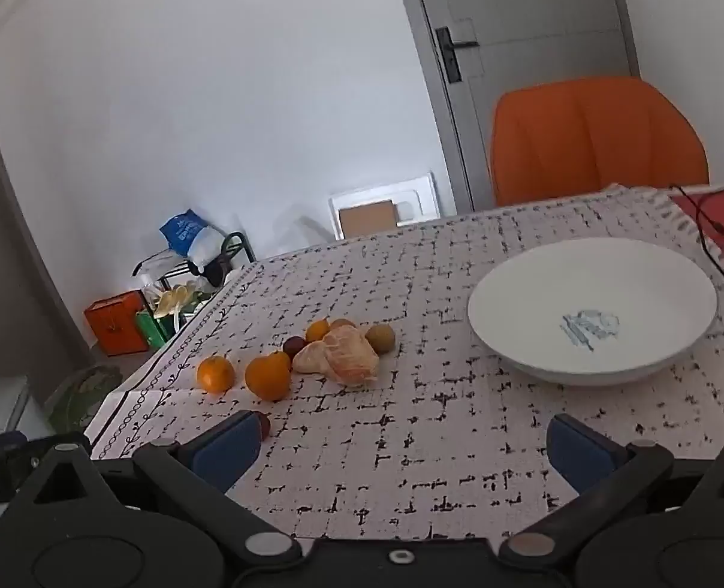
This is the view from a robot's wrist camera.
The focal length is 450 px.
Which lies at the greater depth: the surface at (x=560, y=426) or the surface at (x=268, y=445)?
the surface at (x=268, y=445)
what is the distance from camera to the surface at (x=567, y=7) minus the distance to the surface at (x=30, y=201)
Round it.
-0.9 m
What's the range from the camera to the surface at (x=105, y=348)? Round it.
2.5 m
